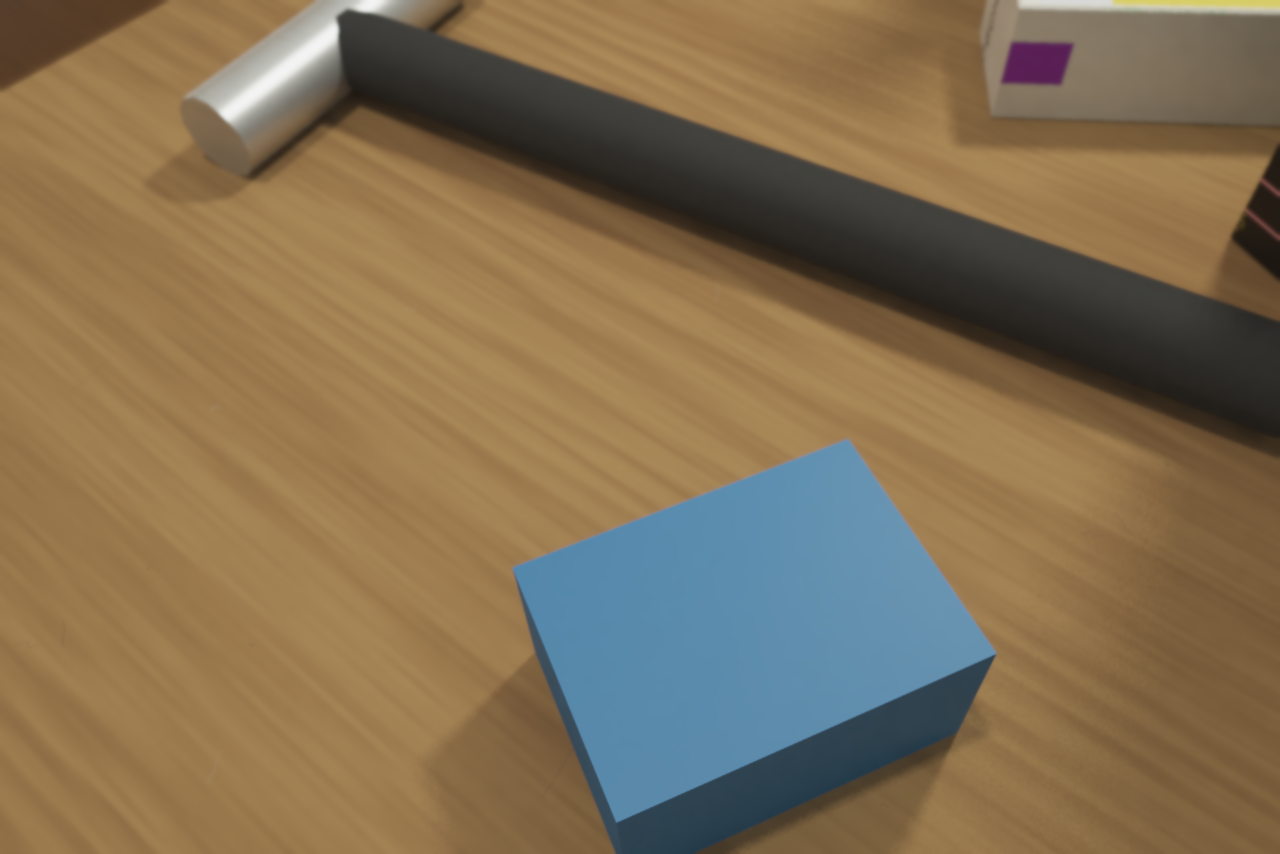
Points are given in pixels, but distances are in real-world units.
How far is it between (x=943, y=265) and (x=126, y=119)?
10.33 inches

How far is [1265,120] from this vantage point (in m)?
0.321

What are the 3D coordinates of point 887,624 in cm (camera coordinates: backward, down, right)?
(-19.1, 3.5, 4.4)

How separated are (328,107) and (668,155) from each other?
0.121 meters

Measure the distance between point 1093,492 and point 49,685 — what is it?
23.3cm

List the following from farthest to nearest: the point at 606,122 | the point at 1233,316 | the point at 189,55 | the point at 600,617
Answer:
1. the point at 189,55
2. the point at 606,122
3. the point at 1233,316
4. the point at 600,617

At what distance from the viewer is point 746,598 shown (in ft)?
0.640

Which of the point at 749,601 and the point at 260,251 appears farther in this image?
the point at 260,251

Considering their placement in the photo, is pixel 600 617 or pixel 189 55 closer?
pixel 600 617

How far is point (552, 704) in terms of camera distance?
0.727 ft

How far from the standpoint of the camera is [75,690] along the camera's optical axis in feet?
0.749

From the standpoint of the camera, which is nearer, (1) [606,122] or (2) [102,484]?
(2) [102,484]

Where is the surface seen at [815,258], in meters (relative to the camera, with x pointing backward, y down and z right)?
(-0.284, -0.044, 0.046)

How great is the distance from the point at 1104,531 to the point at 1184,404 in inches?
1.78

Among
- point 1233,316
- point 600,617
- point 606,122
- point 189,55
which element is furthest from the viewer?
point 189,55

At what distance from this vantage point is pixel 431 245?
0.307m

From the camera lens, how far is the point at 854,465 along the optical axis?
0.212 meters

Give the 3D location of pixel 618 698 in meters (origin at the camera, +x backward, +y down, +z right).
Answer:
(-0.184, 0.046, -0.004)

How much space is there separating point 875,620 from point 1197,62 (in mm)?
217

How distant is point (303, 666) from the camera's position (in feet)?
0.752

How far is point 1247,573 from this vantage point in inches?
9.18

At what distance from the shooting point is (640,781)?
0.576ft

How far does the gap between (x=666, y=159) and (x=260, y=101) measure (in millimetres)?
123
